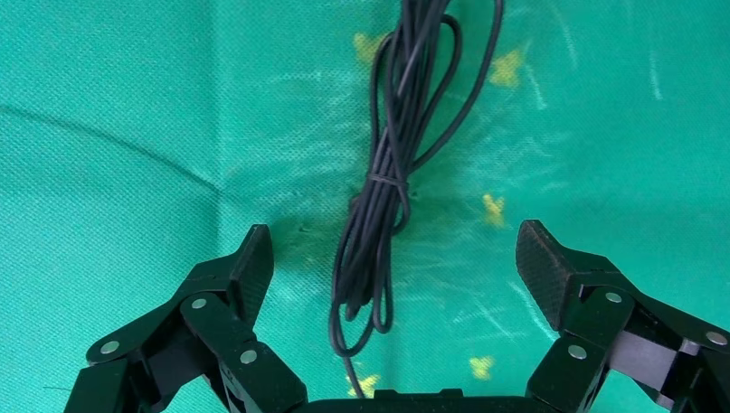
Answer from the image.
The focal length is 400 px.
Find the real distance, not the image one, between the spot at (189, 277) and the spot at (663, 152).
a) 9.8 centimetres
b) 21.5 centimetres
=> b) 21.5 centimetres
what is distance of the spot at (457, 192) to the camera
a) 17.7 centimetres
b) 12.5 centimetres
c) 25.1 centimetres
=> a) 17.7 centimetres
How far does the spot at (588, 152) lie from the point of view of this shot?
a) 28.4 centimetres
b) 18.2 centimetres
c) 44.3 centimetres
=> b) 18.2 centimetres
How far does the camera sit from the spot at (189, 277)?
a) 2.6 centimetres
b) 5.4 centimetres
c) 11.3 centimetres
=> c) 11.3 centimetres
